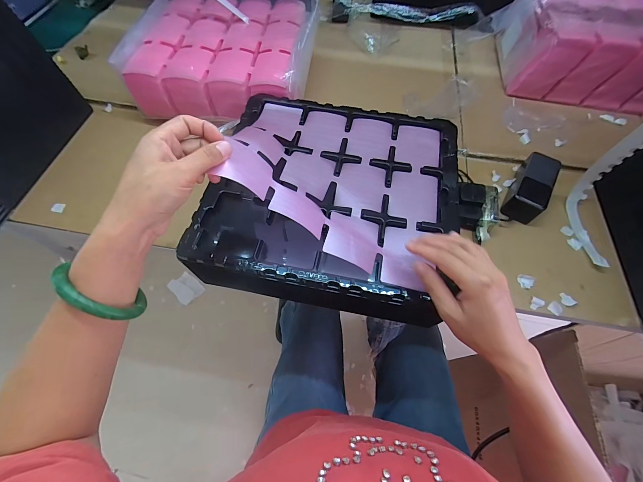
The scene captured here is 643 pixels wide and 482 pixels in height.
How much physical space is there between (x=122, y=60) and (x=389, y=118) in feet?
1.63

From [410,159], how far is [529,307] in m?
0.30

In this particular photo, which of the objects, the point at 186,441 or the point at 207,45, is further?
the point at 186,441

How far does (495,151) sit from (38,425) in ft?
2.56

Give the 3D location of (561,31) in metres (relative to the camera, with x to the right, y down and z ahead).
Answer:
(0.469, -0.409, 0.552)

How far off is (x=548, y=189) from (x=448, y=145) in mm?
203

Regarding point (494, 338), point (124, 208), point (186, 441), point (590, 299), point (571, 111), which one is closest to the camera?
point (124, 208)

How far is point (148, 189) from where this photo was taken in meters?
0.25

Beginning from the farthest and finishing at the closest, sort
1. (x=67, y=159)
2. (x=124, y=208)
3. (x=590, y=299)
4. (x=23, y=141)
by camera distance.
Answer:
(x=67, y=159) → (x=23, y=141) → (x=590, y=299) → (x=124, y=208)

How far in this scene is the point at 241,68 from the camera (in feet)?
1.75

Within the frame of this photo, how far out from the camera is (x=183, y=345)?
3.561 ft

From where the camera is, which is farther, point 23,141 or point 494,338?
point 23,141

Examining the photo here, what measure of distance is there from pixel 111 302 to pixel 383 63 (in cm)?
77.9

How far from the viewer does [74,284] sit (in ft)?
0.79

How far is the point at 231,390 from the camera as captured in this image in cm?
103.0

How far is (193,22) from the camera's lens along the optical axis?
599 mm

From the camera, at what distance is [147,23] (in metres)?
0.58

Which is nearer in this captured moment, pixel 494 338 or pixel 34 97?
pixel 494 338

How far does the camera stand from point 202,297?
117.6cm

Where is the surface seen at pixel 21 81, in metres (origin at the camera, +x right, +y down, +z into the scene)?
(-0.517, -0.275, 0.487)

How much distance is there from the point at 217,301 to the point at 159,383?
0.34 meters

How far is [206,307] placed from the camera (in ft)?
3.81

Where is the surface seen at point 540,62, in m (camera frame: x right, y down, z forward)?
(0.454, -0.370, 0.586)
